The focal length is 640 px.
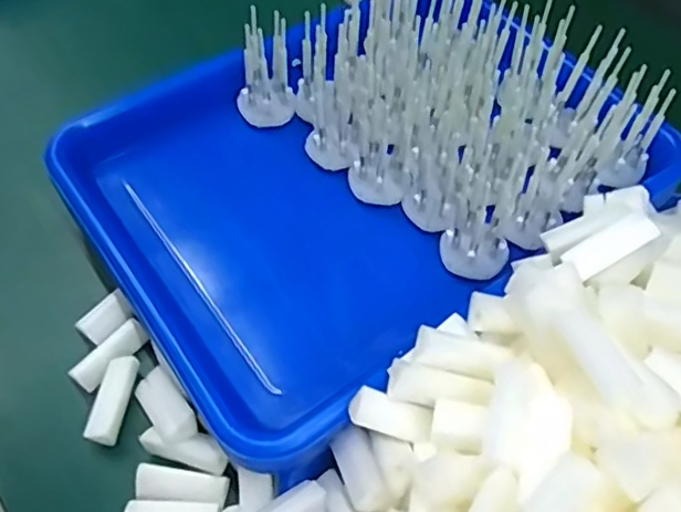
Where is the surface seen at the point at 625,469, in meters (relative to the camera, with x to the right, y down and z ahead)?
(0.106, 0.079, 0.235)

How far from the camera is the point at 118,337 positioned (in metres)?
0.369

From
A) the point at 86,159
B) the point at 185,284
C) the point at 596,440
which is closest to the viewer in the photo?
the point at 596,440

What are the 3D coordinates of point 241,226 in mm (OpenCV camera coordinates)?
(-62, -19, 403)

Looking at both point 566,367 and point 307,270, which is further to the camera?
point 307,270

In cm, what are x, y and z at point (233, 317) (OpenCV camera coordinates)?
(-5.9, 3.4, 35.3)

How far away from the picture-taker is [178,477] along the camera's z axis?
327 mm

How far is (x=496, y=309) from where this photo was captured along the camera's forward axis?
0.989 ft

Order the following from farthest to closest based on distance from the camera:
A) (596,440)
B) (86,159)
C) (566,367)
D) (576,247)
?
(86,159) → (576,247) → (566,367) → (596,440)

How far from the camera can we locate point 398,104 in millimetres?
417

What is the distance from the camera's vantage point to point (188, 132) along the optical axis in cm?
43.1

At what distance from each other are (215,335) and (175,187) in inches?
4.52

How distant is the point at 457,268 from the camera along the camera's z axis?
37.0cm

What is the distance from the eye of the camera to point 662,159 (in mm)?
394

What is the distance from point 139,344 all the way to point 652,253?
28.6 centimetres

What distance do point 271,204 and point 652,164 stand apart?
241mm

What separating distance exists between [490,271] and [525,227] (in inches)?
1.41

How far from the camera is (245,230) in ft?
1.318

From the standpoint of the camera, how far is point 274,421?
32.3 centimetres

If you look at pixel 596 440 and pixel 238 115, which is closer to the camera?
pixel 596 440

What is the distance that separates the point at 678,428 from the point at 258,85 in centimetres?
31.5

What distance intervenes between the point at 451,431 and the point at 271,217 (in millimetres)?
195
